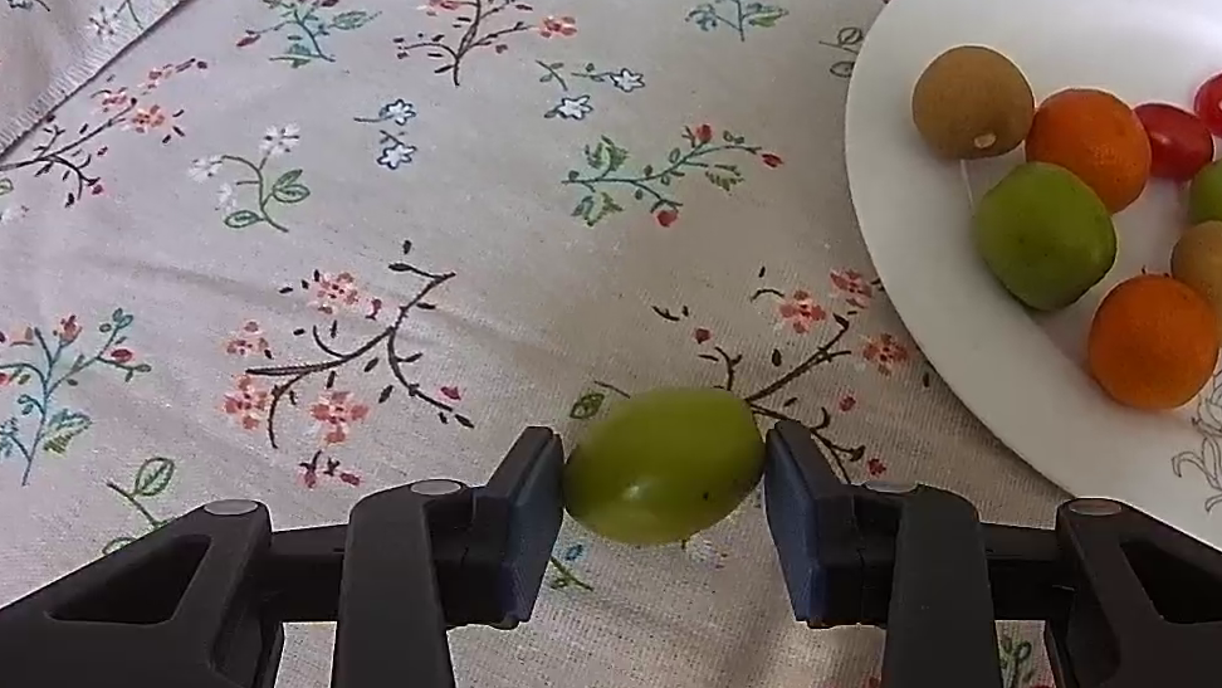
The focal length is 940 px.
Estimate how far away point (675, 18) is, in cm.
27.7
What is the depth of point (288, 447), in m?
0.179
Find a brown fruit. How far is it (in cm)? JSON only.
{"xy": [973, 98], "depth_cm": 21.5}
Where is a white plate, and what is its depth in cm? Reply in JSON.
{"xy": [1127, 13], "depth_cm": 26.7}
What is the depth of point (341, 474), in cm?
17.7
